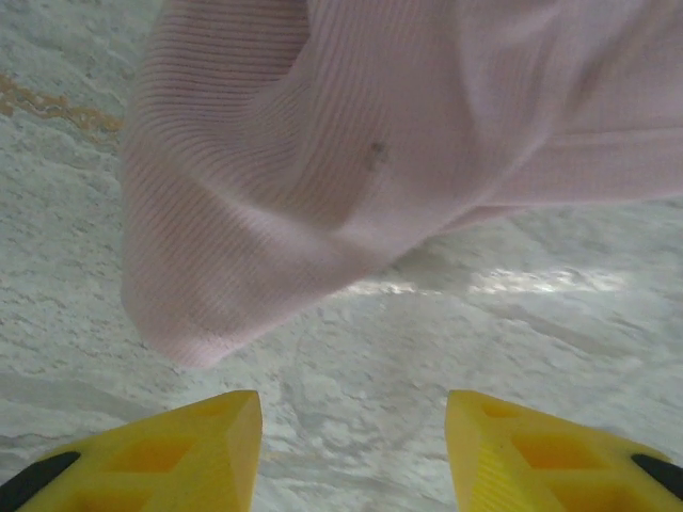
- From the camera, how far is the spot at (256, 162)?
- Maybe 96 mm.
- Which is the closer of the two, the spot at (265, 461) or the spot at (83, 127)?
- The spot at (83, 127) sits closer.
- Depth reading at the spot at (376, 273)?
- Around 120 mm.
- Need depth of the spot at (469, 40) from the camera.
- Approximately 91 mm.
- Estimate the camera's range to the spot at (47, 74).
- Close to 104 mm.
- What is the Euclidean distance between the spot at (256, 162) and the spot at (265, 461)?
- The distance is about 110 mm.
